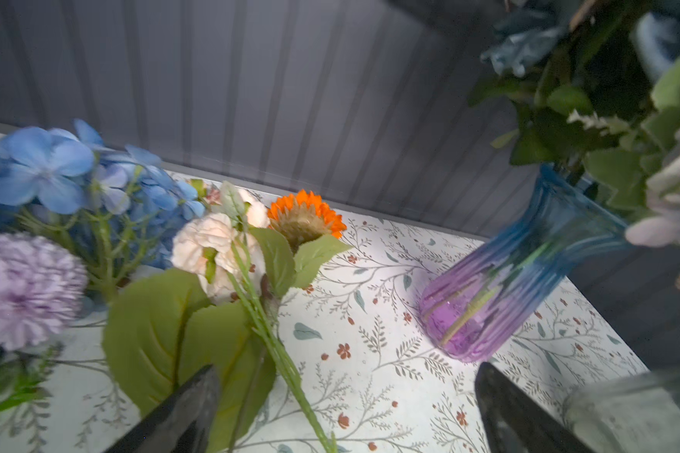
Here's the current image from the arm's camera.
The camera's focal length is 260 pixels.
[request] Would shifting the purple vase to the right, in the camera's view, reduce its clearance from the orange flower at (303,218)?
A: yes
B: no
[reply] B
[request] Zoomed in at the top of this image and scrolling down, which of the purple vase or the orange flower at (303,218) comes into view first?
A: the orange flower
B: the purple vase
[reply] A
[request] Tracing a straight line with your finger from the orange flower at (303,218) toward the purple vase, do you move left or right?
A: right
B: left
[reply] A
